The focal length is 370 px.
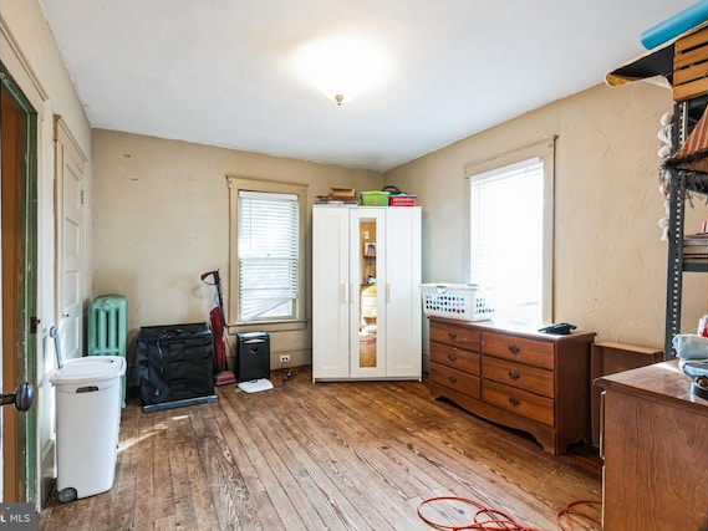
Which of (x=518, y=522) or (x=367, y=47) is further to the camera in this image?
(x=367, y=47)

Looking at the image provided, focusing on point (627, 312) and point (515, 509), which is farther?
point (627, 312)

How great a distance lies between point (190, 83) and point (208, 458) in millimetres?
2582

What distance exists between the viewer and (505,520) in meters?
1.82

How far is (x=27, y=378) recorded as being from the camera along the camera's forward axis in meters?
1.79

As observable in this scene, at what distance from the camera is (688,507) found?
0.96 meters

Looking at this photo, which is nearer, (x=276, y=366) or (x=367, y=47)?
(x=367, y=47)

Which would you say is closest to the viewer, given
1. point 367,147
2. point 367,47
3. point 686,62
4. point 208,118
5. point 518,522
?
point 686,62

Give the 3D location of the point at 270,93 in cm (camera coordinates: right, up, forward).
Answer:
(-63, 130, 278)

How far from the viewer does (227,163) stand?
13.3 feet

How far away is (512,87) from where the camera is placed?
8.82 feet

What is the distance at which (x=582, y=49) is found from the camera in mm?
2203

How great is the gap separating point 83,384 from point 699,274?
3.44 m

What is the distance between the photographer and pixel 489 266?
3.49m

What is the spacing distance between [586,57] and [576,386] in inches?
83.4

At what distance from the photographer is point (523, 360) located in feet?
8.75

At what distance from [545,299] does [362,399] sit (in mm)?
1815

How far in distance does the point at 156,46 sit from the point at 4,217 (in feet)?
4.13

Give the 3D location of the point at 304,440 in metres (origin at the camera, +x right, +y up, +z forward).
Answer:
(-0.36, -1.26, 2.63)

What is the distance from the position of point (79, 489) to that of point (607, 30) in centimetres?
378

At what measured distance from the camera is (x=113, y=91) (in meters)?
2.73

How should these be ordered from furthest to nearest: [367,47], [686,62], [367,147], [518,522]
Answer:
[367,147], [367,47], [518,522], [686,62]

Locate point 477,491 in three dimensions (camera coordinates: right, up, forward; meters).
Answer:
(0.68, -1.26, 2.06)
